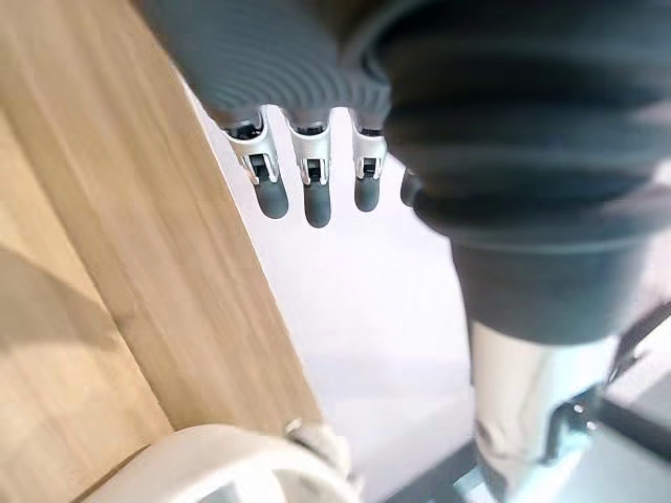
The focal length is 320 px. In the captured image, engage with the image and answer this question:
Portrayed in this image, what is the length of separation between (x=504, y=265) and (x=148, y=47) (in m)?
0.139

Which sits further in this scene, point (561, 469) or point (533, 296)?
point (561, 469)

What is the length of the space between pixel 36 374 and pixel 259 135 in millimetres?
102

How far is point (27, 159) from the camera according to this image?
0.105 meters

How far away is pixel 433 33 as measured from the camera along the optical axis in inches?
1.92

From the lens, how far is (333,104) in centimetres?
7.7

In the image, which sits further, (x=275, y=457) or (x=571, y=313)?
(x=275, y=457)

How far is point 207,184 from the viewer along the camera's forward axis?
0.129 meters

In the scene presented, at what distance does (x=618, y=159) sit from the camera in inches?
1.91

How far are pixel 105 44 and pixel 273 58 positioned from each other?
0.090 metres

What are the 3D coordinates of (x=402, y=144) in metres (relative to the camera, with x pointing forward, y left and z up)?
(0.062, -0.011, 0.022)

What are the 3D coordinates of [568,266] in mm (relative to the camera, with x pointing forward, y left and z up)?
(55, -39, -1)

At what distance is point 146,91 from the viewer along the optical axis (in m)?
0.116

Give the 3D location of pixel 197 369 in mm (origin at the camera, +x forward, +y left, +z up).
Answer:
(135, 62, -47)

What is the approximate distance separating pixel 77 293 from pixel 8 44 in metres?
0.084

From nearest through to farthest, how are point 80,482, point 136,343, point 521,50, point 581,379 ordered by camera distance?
point 521,50 → point 581,379 → point 80,482 → point 136,343

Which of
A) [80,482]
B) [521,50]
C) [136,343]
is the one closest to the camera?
[521,50]

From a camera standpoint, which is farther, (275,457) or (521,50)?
(275,457)

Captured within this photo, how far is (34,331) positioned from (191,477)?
69 millimetres

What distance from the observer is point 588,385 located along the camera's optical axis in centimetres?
8.0

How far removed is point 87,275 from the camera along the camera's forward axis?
0.379ft

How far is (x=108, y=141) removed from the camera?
0.114 meters

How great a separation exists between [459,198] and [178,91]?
11.6 centimetres
